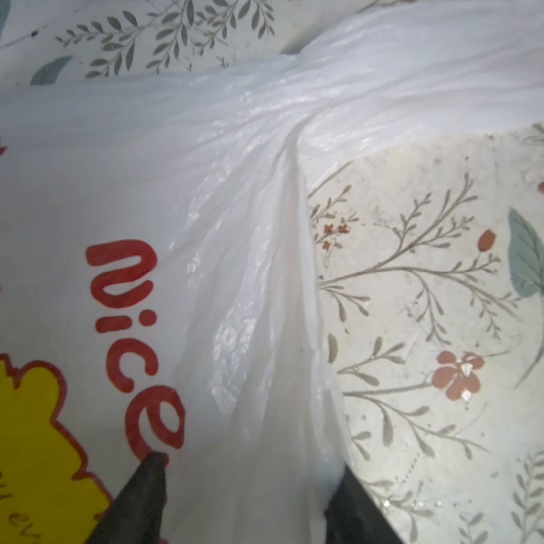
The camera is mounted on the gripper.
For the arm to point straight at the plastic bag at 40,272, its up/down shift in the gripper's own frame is 3.0 centimeters up.
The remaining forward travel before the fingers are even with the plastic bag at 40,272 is 6.0 centimeters.
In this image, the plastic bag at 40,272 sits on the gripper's left.
